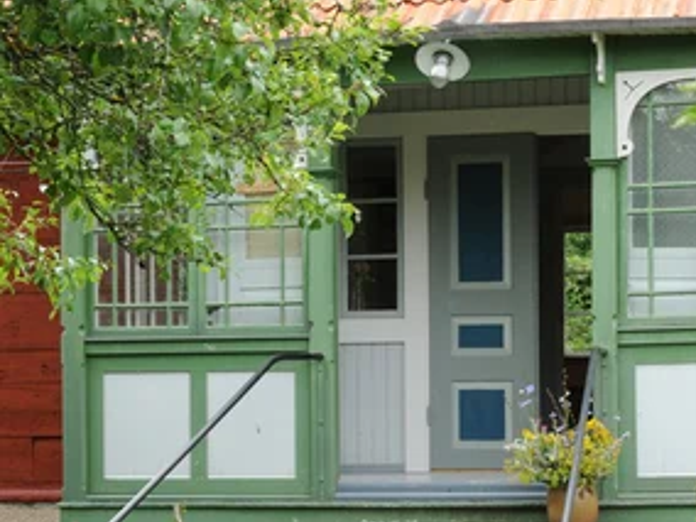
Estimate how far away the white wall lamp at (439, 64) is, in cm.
993.8
